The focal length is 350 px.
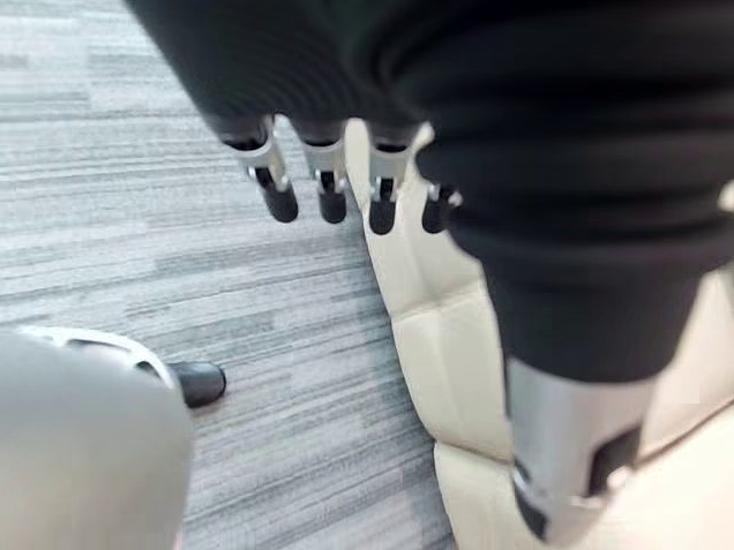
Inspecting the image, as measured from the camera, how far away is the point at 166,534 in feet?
0.612

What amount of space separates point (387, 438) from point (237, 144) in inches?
23.08

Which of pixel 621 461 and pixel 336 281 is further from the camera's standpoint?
pixel 336 281

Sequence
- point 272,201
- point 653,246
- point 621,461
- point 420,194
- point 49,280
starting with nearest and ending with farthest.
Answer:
point 653,246, point 621,461, point 272,201, point 420,194, point 49,280

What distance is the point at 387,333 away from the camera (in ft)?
2.105

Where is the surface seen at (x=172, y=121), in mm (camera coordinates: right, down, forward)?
(-328, -258, 605)

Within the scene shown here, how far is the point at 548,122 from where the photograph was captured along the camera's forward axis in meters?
0.046

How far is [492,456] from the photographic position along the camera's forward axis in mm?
389

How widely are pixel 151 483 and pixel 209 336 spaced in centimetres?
40.0

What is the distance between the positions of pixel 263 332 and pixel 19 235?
36.0cm

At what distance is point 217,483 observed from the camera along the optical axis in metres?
0.507

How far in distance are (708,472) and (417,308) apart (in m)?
0.327

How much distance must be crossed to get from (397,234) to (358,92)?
0.398 meters

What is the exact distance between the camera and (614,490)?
0.075 metres

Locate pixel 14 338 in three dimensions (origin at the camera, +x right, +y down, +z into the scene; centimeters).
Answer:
(-16.3, 3.0, 16.3)

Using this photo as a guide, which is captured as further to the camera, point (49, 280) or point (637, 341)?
point (49, 280)

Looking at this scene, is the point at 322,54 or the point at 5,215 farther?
the point at 5,215

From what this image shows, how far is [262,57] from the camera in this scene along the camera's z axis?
7.0cm

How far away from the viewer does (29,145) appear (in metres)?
0.530

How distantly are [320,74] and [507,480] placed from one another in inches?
17.81

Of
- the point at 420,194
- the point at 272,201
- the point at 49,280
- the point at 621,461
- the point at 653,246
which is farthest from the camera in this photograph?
the point at 49,280

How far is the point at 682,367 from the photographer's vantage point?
32.2 centimetres

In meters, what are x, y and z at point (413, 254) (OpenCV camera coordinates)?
(0.059, -0.026, 0.442)
